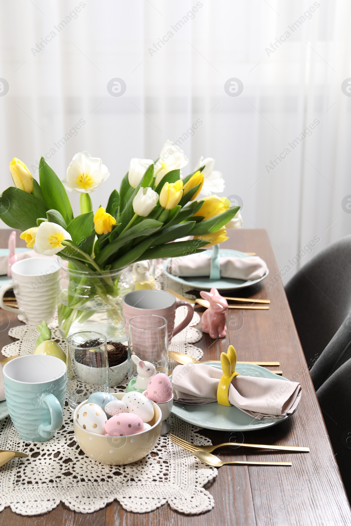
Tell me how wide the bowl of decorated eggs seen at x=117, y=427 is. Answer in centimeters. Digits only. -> 12.2
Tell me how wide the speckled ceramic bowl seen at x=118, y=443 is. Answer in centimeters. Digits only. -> 11.1
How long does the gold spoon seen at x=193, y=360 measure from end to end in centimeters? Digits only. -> 20.2
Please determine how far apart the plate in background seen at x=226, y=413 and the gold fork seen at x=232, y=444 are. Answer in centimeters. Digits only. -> 8.0
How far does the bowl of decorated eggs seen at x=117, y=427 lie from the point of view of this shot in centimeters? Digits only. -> 100.7
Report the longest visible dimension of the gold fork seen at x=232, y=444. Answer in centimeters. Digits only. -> 20.5
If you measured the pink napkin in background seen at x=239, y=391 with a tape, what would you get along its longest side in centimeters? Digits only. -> 20.7
